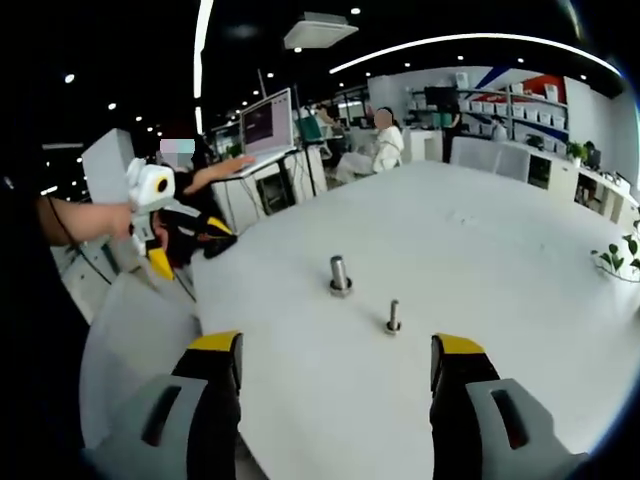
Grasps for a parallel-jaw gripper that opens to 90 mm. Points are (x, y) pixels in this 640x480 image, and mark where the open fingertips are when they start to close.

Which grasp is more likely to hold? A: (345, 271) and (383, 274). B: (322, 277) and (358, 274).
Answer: B

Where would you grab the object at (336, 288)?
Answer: [[327, 281], [350, 269]]

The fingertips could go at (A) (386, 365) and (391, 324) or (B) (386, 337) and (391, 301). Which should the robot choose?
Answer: B

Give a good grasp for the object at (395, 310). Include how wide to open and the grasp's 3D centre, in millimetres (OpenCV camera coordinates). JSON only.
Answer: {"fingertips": [[376, 317], [411, 320]], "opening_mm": 44, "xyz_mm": [80, 89, 237]}

